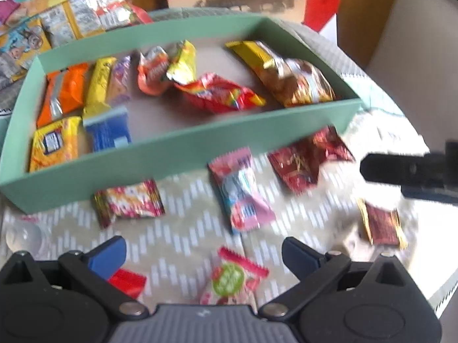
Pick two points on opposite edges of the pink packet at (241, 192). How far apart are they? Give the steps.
Real size ≈ 7.4 cm
Edge pixels: (227, 153), (255, 228)
Apparent size = √((255 − 227)² + (228 − 153)²) = 80 px
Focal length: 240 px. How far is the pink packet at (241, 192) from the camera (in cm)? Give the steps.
Distance from the camera = focal length × real size / apparent size = 240 × 7.4 / 80 = 22.2 cm
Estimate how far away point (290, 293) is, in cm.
6.7
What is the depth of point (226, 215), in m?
0.209
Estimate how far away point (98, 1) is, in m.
0.319
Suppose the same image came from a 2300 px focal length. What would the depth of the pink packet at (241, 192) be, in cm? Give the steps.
Distance from the camera = focal length × real size / apparent size = 2300 × 7.4 / 80 = 212.8 cm
